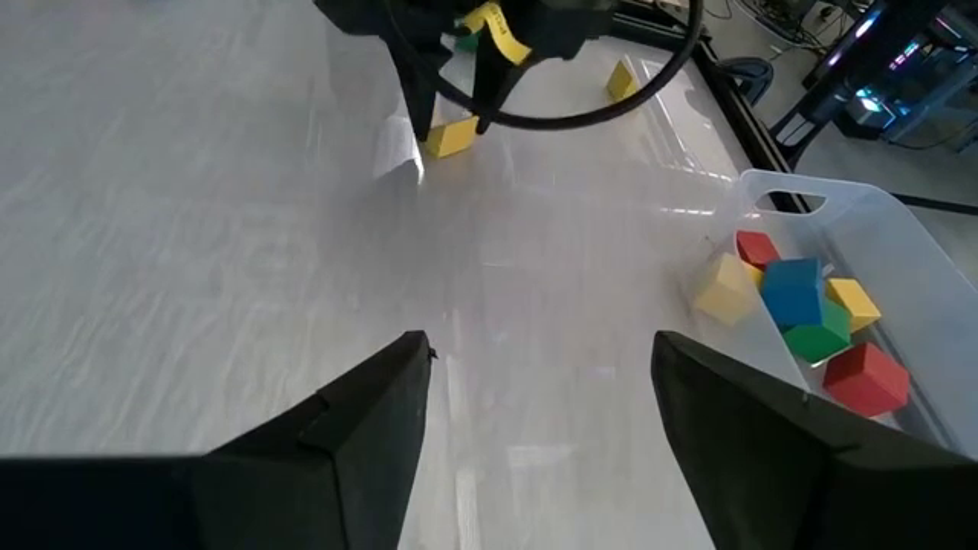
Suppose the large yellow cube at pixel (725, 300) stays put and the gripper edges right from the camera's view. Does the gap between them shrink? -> yes
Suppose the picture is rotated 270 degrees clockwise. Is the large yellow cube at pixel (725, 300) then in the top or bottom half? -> top
